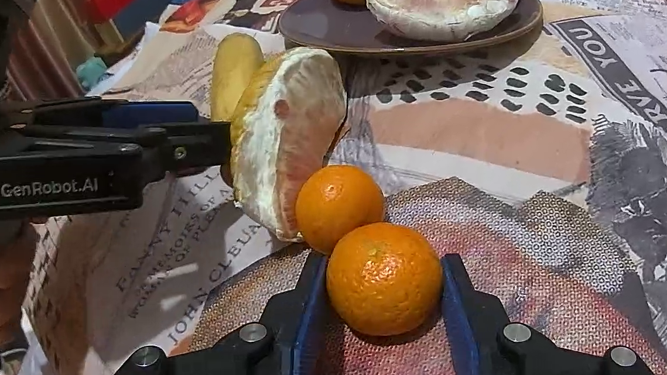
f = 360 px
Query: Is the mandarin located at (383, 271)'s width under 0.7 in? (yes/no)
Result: No.
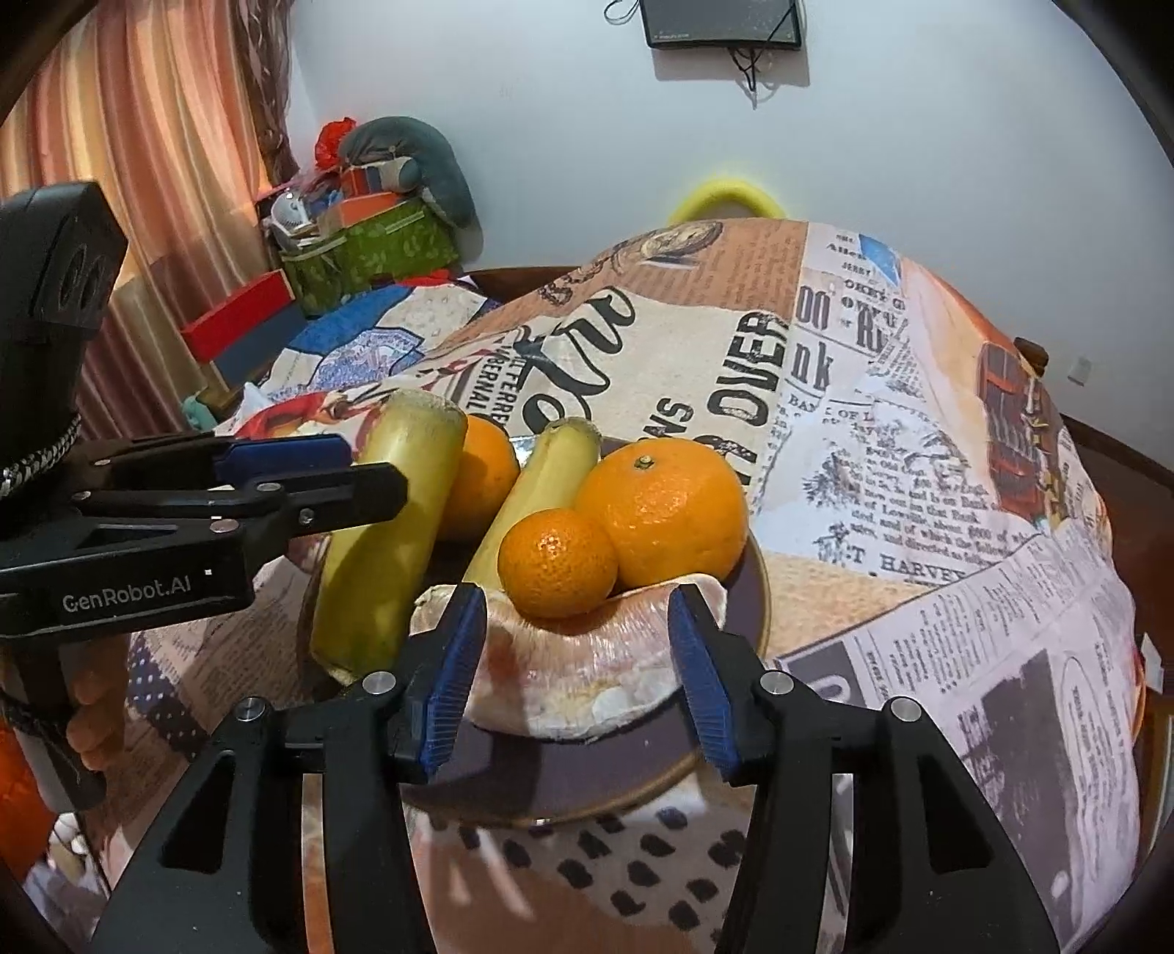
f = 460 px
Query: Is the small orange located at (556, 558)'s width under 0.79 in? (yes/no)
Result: No.
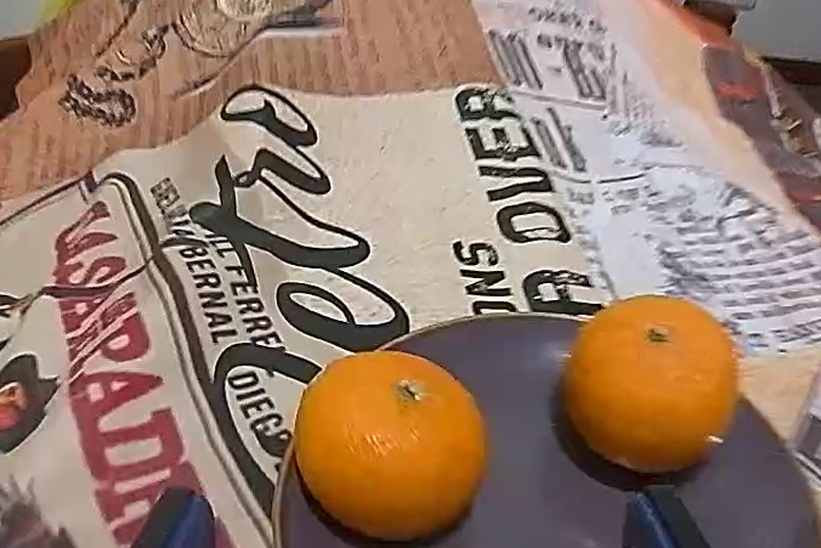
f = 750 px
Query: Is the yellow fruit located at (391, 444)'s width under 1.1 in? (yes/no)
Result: No.
